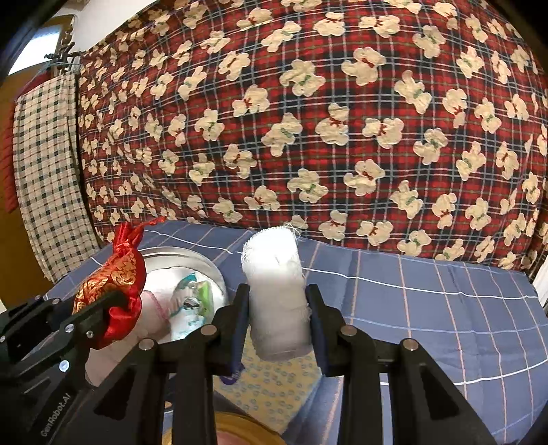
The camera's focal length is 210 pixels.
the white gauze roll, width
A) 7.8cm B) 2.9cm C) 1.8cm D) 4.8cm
B) 2.9cm
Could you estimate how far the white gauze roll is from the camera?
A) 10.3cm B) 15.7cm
A) 10.3cm
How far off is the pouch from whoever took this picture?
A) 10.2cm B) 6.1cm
A) 10.2cm
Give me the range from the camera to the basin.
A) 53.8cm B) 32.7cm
B) 32.7cm
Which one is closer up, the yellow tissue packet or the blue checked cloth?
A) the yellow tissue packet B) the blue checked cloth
A) the yellow tissue packet
